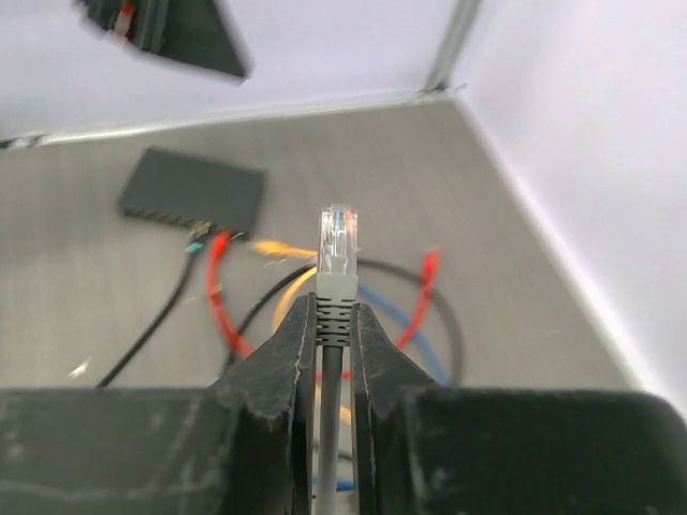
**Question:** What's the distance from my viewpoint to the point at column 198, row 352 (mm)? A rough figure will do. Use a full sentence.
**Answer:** The z-distance from the camera to the point at column 198, row 352 is 497 mm.

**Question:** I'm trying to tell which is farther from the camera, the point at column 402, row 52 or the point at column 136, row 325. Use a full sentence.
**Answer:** Comparing the point at column 402, row 52 with the point at column 136, row 325, the object at greater depth is the point at column 402, row 52.

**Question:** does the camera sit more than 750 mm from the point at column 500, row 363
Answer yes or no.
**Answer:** No

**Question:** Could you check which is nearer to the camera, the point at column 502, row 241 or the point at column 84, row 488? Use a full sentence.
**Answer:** Between the point at column 502, row 241 and the point at column 84, row 488, the one closer to the camera is the point at column 84, row 488.

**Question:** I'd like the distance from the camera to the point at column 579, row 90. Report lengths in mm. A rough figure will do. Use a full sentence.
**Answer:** The point at column 579, row 90 appears at a camera distance of 587 mm.

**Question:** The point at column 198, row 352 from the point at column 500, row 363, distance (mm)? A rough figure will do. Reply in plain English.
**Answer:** Straight-line distance, the point at column 198, row 352 to the point at column 500, row 363: 346 mm.

